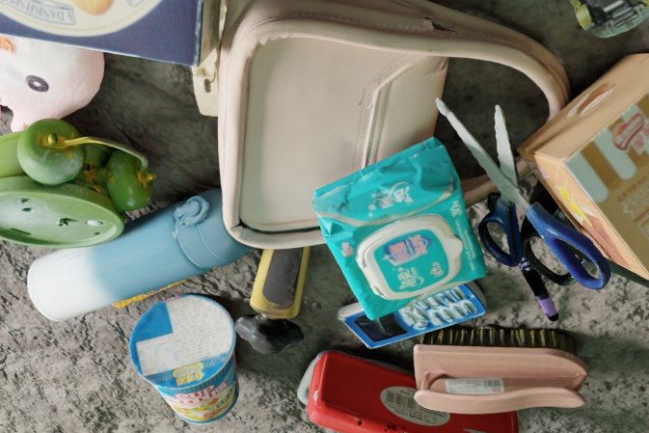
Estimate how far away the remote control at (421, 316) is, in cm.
76.2
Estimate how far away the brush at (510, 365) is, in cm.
76.7
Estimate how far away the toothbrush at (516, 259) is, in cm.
68.3
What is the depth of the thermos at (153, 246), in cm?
74.8
